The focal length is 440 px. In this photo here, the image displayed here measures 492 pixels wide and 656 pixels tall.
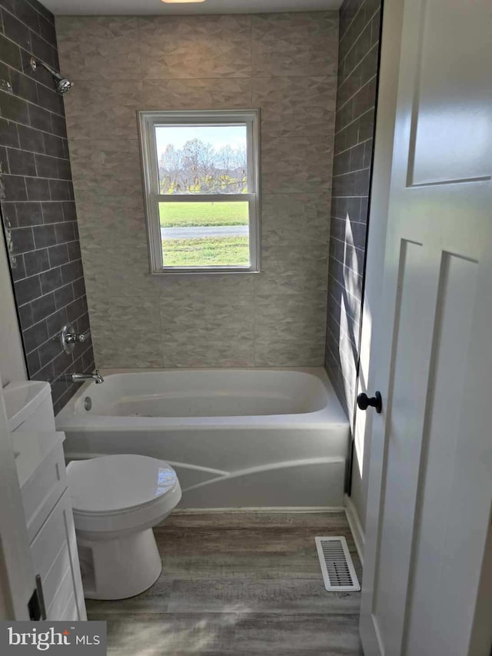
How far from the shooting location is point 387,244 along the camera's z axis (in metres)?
1.29

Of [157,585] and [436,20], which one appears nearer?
[436,20]

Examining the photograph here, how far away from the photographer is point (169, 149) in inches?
110

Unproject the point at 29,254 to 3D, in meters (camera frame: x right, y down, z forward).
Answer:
(-1.08, -0.37, 2.21)

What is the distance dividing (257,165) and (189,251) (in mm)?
705

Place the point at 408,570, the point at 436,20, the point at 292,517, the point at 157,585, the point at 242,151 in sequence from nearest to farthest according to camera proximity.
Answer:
the point at 436,20, the point at 408,570, the point at 157,585, the point at 292,517, the point at 242,151

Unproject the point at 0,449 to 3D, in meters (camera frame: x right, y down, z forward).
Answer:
(-0.32, 0.16, 0.58)

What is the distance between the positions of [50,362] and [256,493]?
1.32 metres

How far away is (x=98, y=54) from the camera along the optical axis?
258cm

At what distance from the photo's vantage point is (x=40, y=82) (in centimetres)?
235

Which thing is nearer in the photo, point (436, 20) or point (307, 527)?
point (436, 20)

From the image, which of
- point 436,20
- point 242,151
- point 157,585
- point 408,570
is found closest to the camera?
point 436,20

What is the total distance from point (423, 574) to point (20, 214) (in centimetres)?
217

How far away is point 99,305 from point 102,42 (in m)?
1.57

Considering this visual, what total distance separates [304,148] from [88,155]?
4.38 ft

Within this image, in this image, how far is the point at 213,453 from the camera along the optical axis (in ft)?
7.75

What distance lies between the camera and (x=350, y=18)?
226 cm

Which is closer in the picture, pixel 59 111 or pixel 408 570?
pixel 408 570

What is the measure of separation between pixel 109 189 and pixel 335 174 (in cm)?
141

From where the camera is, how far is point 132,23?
2537mm

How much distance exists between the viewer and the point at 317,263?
2.91 meters

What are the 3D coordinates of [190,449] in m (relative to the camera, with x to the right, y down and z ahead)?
(-0.30, 0.65, 2.36)

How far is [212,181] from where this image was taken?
111 inches
